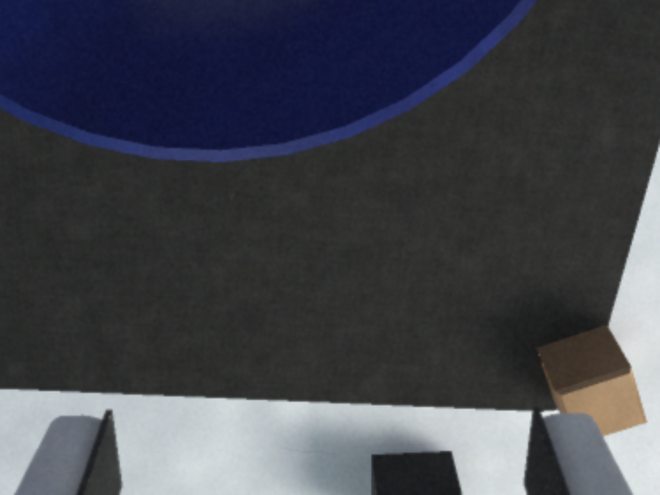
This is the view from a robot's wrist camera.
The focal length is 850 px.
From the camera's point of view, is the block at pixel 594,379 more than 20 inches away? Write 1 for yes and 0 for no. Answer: 0
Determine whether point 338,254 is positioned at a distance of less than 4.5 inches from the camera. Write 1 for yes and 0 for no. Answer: 0
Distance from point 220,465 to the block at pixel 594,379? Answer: ~5.4 inches
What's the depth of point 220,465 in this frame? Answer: ~12.5 inches
